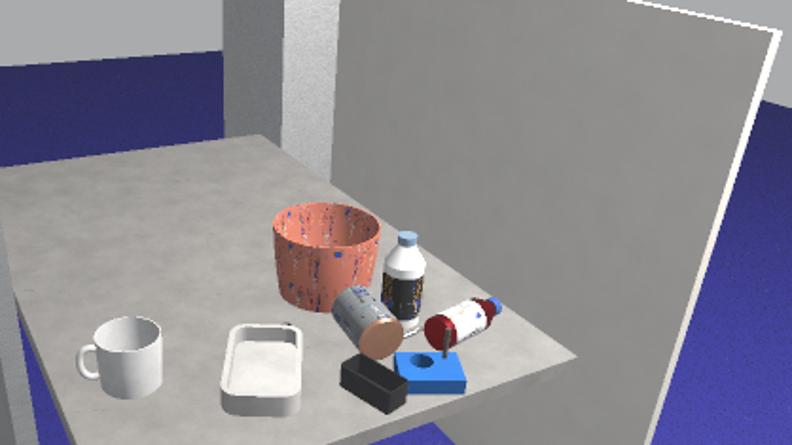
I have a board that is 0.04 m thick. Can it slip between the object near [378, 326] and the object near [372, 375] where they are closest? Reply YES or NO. NO.
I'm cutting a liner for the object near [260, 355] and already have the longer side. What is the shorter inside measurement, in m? 0.09
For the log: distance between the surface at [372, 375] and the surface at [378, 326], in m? 0.07
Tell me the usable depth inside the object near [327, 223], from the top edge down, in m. 0.12
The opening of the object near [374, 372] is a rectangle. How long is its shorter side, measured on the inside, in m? 0.04
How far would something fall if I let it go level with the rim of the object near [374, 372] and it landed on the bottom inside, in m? 0.03
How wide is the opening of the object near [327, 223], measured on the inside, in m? 0.17
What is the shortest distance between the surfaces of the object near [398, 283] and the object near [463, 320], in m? 0.04
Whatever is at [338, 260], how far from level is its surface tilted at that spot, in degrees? 87
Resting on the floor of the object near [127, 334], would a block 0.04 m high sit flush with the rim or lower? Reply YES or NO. YES.
